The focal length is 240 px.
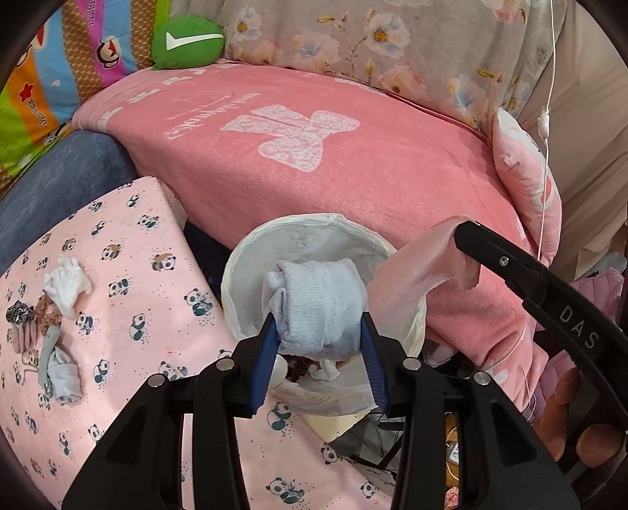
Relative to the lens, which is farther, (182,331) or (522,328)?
(522,328)

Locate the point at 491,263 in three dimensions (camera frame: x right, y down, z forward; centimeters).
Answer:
(8.9, 0.3, 10.2)

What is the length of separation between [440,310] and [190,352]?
0.374 metres

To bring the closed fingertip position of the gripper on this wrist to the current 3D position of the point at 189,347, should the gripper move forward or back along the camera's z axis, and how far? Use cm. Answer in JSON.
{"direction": "forward", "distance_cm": 8.5}

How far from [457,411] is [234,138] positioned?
44.4 cm

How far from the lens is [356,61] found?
653 millimetres

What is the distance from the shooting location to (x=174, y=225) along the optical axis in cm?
30.5

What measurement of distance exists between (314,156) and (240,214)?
6.49 inches

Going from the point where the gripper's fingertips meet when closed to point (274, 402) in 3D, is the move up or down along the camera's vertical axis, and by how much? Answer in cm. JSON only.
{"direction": "down", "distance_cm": 10.8}

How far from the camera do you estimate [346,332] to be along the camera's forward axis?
11.1cm

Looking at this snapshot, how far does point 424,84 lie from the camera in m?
0.617

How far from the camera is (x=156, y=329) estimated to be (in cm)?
21.6

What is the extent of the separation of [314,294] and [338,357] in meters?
0.035

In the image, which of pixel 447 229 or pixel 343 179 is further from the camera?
pixel 343 179

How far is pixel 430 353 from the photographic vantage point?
48.3 centimetres

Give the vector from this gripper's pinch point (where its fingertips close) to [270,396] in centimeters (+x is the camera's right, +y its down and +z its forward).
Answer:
(-4.8, 10.2, 7.6)

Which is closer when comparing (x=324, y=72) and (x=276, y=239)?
(x=276, y=239)

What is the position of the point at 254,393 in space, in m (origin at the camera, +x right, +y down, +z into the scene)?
(-0.021, 0.045, 0.068)

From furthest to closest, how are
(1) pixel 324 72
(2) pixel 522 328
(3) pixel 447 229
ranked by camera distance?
(1) pixel 324 72 > (2) pixel 522 328 > (3) pixel 447 229

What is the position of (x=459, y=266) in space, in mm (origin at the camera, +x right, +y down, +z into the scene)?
(86, 6, 131)

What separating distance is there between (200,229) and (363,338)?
518mm

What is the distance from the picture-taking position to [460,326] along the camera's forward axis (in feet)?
1.176

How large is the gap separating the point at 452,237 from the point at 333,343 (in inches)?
3.71

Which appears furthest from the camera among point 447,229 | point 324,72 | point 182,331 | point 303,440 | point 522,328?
point 324,72

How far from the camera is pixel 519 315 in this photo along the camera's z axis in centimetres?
30.2

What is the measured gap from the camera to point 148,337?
0.683 ft

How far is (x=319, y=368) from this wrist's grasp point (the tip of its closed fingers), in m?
0.307
